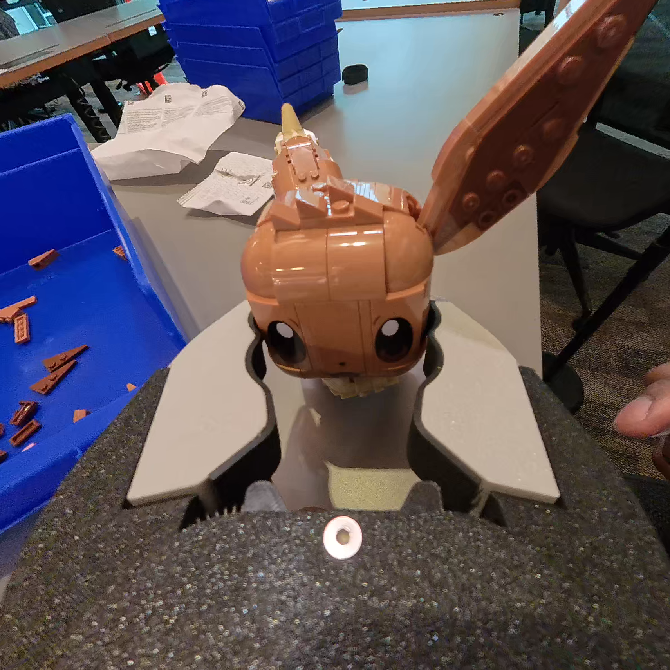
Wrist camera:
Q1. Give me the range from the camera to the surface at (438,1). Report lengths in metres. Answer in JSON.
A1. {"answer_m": 1.078}

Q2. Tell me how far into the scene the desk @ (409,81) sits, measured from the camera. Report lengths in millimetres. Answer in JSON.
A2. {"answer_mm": 646}

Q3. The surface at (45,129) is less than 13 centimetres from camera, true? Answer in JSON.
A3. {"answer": false}

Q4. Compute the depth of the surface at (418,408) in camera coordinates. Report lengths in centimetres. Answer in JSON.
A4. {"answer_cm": 7.6}

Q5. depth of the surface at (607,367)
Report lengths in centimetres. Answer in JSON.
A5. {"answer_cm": 103.3}

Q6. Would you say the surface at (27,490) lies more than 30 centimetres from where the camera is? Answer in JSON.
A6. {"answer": false}

